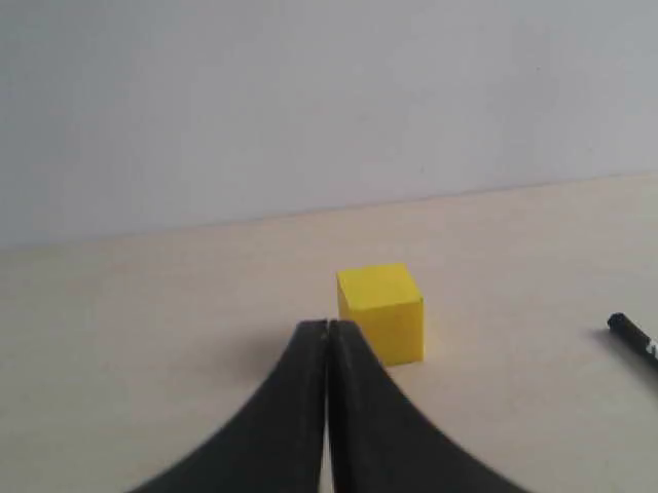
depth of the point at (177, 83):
0.61 m
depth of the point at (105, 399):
0.42 m
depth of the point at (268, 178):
0.68 m
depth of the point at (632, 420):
0.34 m
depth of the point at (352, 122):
0.66 m
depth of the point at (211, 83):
0.61 m
